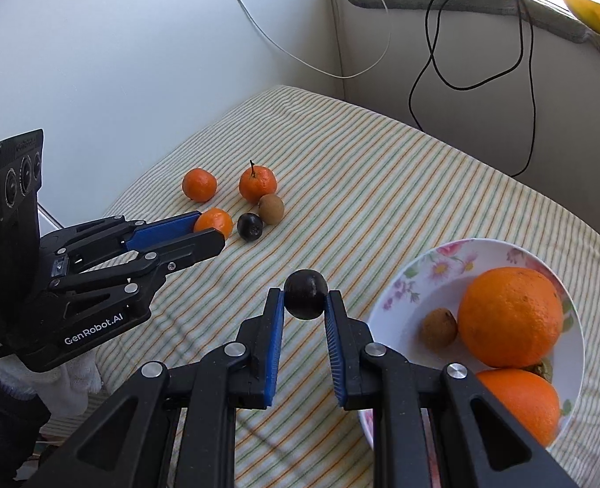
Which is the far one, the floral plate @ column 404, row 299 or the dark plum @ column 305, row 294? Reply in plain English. I think the floral plate.
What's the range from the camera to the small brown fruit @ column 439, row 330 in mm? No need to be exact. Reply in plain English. I'd say 145mm.
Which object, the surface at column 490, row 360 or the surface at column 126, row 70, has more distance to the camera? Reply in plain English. The surface at column 126, row 70, it's more distant.
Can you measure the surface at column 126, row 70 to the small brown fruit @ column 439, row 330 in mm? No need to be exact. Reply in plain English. Approximately 424mm.
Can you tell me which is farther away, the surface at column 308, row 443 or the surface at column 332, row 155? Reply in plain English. The surface at column 332, row 155 is further away.
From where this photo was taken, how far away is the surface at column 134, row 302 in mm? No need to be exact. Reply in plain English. Looks like 98mm.
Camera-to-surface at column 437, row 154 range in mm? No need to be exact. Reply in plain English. About 255mm.
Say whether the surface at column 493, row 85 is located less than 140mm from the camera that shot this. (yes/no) No.
